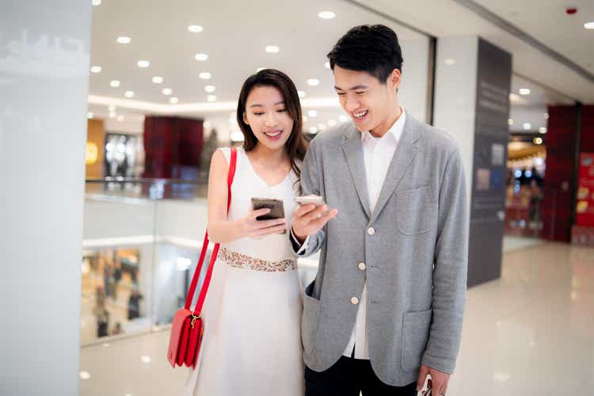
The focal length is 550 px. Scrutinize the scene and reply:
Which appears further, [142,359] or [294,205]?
[142,359]

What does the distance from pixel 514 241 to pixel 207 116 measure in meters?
7.48

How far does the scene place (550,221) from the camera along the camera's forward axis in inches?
541

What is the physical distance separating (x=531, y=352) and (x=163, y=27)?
4.87 meters

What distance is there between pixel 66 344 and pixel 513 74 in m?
9.40

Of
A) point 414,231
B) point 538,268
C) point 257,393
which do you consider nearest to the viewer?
point 414,231

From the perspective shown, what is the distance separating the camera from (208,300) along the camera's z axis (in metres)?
2.02

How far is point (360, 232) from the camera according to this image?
1.63 m

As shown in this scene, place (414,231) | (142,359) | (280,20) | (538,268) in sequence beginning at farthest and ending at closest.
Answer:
(538,268) → (280,20) → (142,359) → (414,231)

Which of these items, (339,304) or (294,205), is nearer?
(339,304)

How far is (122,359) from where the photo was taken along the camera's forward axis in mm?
4160

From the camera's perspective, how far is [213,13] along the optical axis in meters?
5.72

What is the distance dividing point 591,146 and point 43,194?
13.8 meters

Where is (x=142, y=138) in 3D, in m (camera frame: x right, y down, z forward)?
(-2.10, -0.82, 7.51)

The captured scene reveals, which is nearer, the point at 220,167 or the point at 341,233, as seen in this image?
the point at 341,233

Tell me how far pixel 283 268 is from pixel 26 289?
45.8 inches

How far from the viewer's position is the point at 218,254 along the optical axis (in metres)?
2.04

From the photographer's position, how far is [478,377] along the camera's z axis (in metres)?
4.09

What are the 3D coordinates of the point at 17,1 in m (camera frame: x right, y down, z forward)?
(-1.11, -0.78, 2.19)

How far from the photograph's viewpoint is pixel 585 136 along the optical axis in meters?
13.5

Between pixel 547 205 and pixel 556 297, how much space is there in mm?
7514

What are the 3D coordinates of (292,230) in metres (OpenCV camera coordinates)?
(-0.01, 0.10, 1.66)

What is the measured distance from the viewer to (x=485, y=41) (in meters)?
7.18
